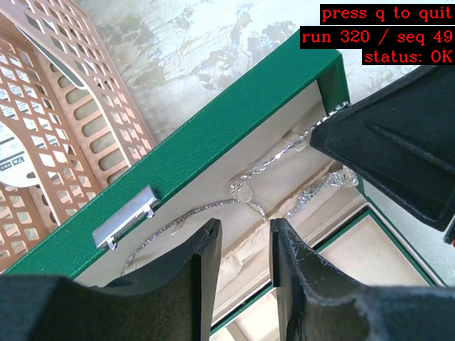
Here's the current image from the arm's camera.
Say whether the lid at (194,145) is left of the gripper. Yes
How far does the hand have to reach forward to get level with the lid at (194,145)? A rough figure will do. 1 inch
